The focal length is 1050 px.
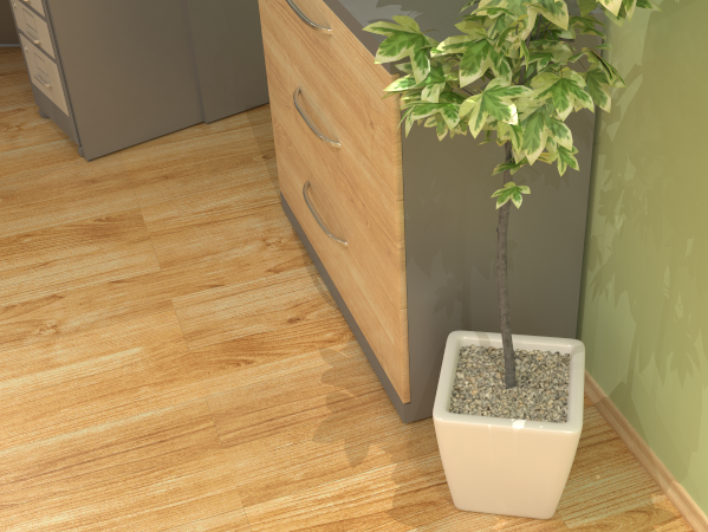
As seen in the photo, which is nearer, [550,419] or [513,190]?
[513,190]

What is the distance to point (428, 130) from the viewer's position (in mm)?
2145

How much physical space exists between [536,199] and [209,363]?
102cm

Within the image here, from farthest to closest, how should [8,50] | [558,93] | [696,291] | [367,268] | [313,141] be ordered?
[8,50] > [313,141] > [367,268] > [696,291] > [558,93]

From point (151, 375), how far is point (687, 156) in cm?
150

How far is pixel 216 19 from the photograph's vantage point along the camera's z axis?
12.5 feet

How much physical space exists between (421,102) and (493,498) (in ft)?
3.23

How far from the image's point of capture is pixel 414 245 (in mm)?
2291

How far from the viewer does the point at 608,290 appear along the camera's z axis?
2.43 meters

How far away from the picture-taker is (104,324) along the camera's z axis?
2993mm

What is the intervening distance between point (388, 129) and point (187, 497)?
977 mm

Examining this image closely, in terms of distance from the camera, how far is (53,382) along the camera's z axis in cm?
279

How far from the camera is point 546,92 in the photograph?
1666 mm

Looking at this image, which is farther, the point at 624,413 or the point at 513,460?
the point at 624,413

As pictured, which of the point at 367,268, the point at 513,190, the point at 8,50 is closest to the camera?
the point at 513,190

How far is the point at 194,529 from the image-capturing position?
234 centimetres

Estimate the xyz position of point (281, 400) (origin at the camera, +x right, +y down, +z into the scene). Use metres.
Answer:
(-0.19, 0.35, 2.68)

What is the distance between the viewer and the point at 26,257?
331 centimetres

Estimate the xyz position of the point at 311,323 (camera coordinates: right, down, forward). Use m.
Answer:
(-0.12, 0.16, 2.94)

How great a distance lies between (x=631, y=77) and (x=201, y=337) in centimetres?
139

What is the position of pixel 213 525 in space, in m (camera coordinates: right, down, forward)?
(-0.32, 0.59, 2.35)

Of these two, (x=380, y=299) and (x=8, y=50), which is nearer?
(x=380, y=299)

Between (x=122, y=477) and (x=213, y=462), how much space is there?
8.6 inches
